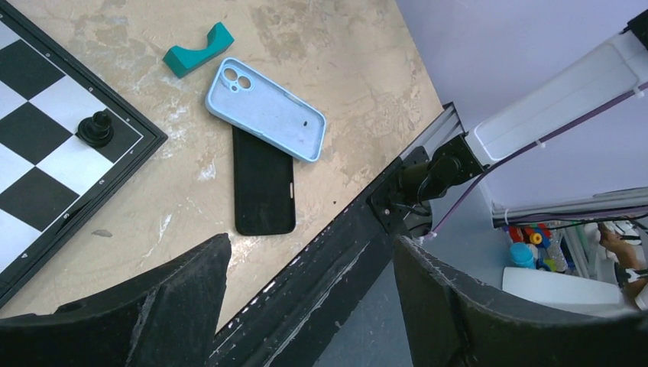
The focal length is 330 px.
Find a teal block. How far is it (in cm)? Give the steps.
Pixel: (198, 52)
Edges: (168, 67), (228, 31)
Size in the image = √((228 − 168)² + (67 − 31)²) = 70 px
True size ≈ 7.9 cm
Distance = focal length × true size / size in the image = 330 × 7.9 / 70 = 37.2 cm
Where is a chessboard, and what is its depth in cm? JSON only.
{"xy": [37, 153], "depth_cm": 24.3}
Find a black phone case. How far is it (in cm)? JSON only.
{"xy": [263, 183], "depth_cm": 38.8}
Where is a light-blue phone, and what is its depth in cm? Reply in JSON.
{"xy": [268, 110], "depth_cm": 39.8}
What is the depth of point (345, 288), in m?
0.441
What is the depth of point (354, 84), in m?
0.542
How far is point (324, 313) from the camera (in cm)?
40.9
